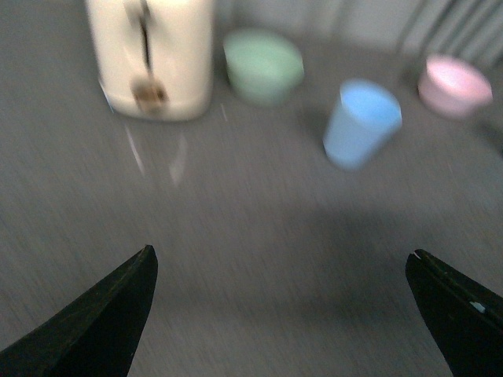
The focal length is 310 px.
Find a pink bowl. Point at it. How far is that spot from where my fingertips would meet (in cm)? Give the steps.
Where the fingertips would meet: pixel (278, 259), depth ≈ 10.2 cm
Pink bowl: pixel (449, 100), depth ≈ 53.0 cm
Forward = object depth - fingertip depth = 53.0 - 10.2 = 42.8 cm
Right of the fingertips ≈ 33.0 cm
Down from the fingertips ≈ -18.0 cm
Distance = √(forward² + right² + down²) = √(42.8² + 33.0² + (-18.0)²) = 57.0 cm
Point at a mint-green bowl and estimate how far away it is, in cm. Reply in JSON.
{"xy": [264, 62], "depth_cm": 51.4}
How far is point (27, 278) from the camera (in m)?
0.26
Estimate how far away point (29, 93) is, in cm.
38.9
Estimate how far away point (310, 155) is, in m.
0.41
